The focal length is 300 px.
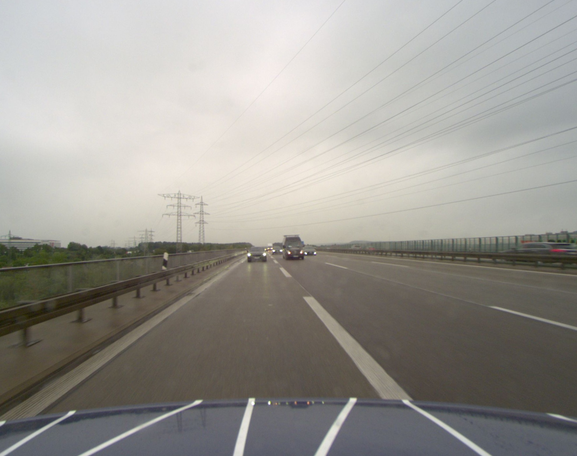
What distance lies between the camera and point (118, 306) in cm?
702

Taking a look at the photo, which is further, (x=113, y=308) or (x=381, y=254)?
(x=381, y=254)

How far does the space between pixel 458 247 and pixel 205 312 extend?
5806cm

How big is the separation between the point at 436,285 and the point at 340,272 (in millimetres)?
6451

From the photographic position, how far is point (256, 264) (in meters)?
27.3

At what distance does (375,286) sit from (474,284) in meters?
3.69

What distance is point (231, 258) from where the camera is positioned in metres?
32.2

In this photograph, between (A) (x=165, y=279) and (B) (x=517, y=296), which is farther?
(B) (x=517, y=296)

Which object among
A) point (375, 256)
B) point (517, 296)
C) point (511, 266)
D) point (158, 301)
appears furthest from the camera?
point (375, 256)

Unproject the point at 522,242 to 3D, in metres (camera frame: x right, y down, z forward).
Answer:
(30.11, 2.11, 43.37)

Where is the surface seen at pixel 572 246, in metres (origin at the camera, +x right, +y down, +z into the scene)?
(30.76, 2.19, 37.17)

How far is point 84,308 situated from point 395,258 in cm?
3023

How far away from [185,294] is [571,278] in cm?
1594

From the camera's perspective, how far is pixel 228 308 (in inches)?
302

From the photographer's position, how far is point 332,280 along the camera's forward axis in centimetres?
1421

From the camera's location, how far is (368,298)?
381 inches

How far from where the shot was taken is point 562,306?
27.6 ft

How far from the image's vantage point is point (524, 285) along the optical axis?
1232cm

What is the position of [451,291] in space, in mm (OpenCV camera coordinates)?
(5507, 2224, 11035)

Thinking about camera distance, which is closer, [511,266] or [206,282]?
[206,282]

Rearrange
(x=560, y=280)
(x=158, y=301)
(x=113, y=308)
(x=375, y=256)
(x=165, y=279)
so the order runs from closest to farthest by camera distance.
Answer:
(x=113, y=308) < (x=158, y=301) < (x=165, y=279) < (x=560, y=280) < (x=375, y=256)

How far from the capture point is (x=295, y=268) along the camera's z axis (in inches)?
843

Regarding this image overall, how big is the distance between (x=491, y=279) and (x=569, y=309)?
6547 mm
